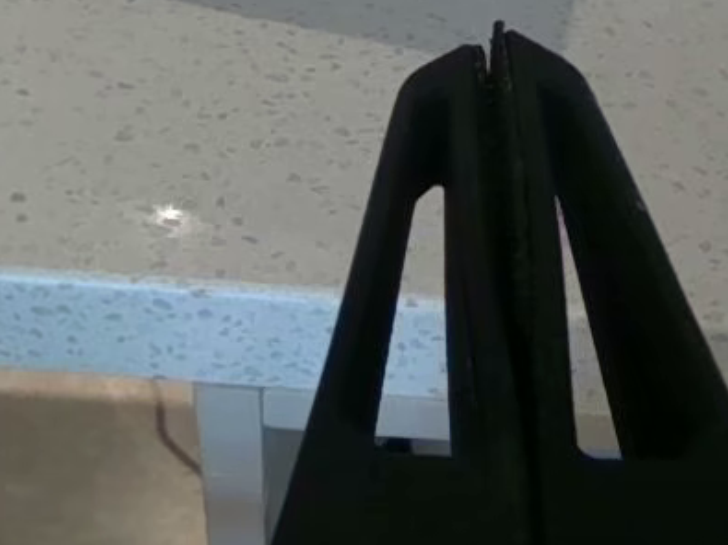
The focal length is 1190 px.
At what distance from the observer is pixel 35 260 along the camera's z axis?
0.280 meters

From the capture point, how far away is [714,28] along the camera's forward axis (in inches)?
13.63

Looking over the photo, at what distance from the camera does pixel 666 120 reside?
32.0 centimetres

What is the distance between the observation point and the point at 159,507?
3.910 ft

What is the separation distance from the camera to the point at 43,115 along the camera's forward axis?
0.308 m

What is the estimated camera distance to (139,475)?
1.202 metres

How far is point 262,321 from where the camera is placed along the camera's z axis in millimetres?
283

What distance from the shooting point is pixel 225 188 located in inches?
11.65
